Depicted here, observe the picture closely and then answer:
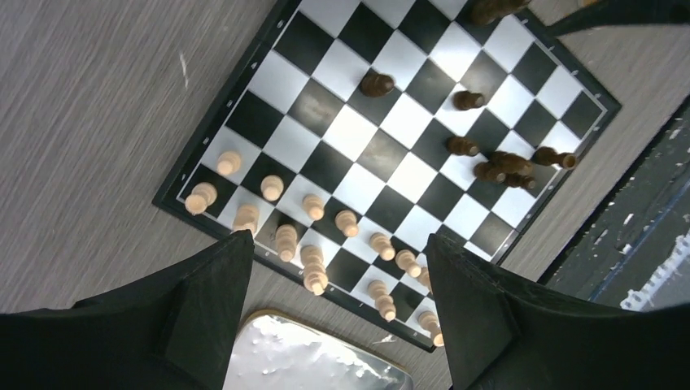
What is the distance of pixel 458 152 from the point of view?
0.275 metres

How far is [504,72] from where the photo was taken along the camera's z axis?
277 millimetres

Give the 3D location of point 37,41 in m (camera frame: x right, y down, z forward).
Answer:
(-0.205, -0.103, 0.232)

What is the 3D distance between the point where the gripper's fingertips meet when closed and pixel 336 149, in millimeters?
131

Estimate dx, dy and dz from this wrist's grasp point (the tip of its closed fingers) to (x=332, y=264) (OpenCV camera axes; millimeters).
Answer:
(-7, 39, 143)

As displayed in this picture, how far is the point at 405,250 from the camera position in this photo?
298mm

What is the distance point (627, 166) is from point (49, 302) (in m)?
0.528

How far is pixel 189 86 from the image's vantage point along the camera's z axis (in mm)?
255

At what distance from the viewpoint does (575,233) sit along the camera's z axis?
350 millimetres

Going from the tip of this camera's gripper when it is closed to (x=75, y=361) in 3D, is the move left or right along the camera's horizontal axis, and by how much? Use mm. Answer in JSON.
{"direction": "left", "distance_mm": 39}

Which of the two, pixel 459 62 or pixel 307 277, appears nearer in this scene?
pixel 307 277

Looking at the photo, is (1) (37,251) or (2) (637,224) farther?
(2) (637,224)

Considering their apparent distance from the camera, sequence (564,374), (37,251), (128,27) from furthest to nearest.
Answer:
(37,251)
(128,27)
(564,374)

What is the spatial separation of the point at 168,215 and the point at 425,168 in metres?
0.209

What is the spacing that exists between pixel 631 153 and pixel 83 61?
471 millimetres

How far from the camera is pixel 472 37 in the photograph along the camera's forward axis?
0.266m

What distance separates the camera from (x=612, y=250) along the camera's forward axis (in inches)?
14.32

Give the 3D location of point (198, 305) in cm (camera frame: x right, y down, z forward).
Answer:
(-3.9, 3.0, 9.5)

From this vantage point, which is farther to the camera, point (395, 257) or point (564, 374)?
point (395, 257)

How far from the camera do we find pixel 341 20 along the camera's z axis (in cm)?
24.7

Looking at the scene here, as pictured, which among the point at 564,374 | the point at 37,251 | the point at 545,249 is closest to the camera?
the point at 564,374

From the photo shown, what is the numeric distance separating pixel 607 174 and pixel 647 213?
72 millimetres

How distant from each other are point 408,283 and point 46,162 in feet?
0.970

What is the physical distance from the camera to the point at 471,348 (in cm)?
9.7

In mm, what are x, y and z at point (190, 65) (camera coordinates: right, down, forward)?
(-111, -94, 252)

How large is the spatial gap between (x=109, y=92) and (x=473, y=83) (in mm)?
270

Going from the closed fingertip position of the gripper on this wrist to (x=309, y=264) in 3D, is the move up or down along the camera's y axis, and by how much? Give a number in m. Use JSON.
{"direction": "down", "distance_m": 0.032}
